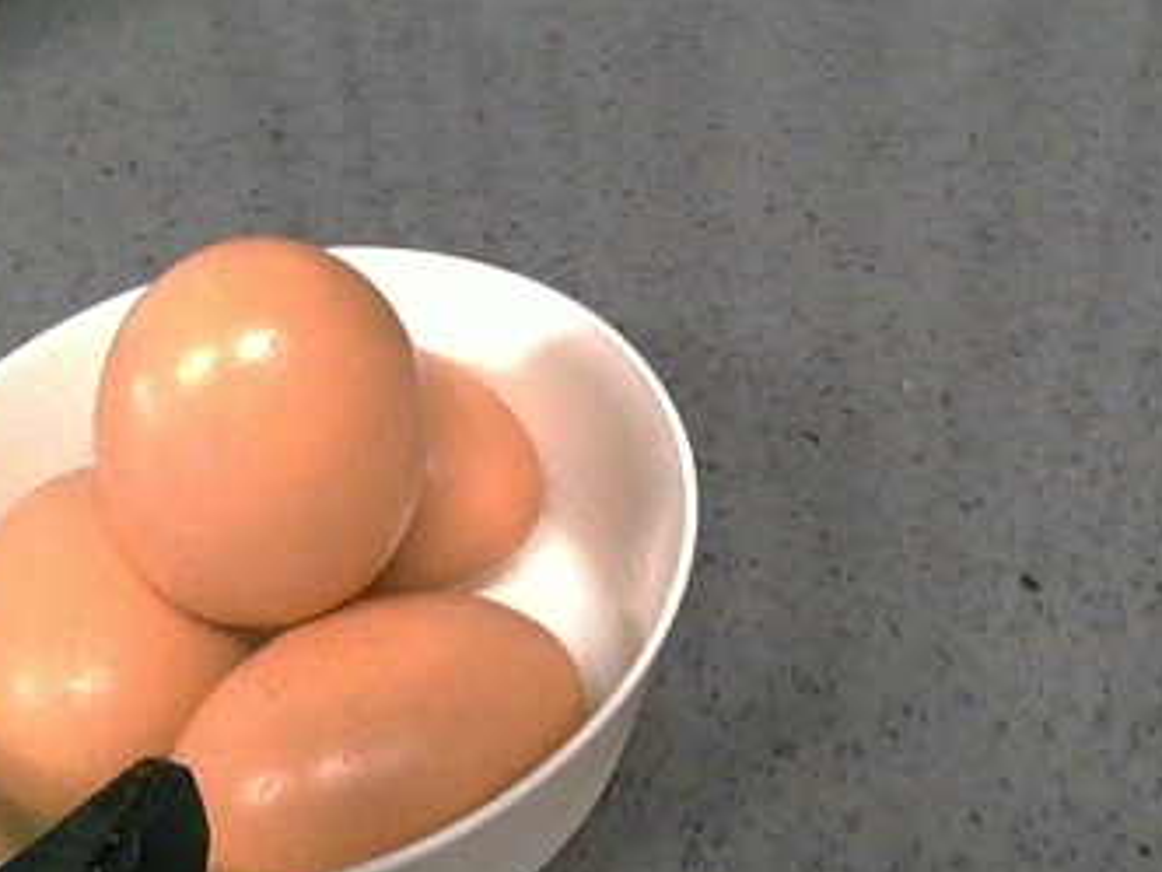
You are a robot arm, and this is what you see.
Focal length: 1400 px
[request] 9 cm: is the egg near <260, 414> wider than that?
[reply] No
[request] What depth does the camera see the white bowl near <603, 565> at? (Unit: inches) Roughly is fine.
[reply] 9 in
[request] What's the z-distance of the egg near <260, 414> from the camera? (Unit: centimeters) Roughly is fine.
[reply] 16 cm
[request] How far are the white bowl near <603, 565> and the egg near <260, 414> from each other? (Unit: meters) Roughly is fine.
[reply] 0.07 m
